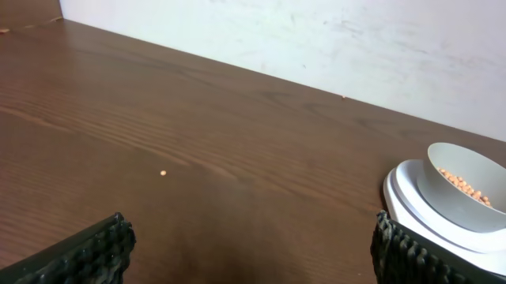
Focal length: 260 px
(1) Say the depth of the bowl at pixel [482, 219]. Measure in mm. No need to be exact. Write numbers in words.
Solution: two hundred sixty-three millimetres
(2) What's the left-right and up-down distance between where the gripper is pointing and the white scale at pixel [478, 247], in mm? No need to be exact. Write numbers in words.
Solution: two hundred forty-six millimetres right / one hundred fifty-four millimetres down
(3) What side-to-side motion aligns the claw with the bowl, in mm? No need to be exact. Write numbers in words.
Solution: two hundred thirty-six millimetres right
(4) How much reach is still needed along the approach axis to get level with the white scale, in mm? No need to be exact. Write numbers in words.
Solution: one hundred thirty millimetres
